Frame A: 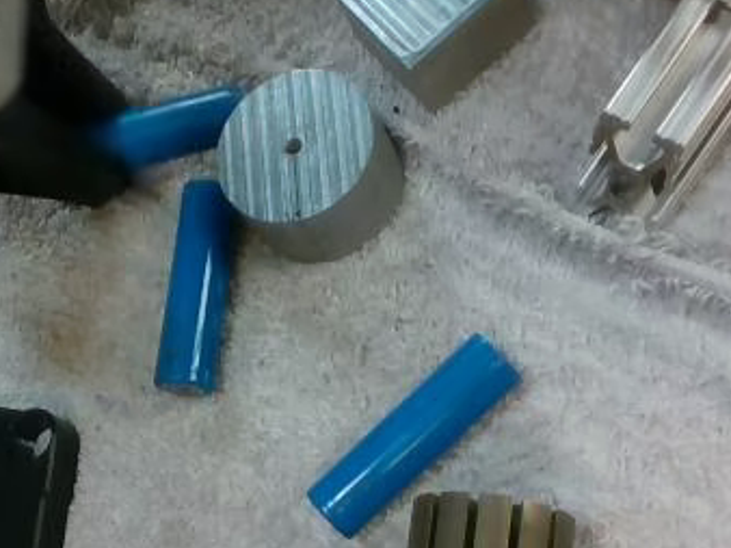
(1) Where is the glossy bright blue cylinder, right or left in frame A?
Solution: left
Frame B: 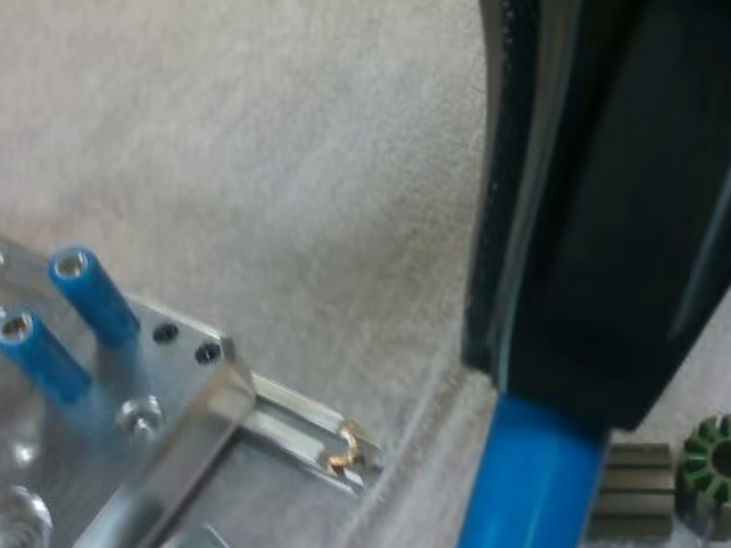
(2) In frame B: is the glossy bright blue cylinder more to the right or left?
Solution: left
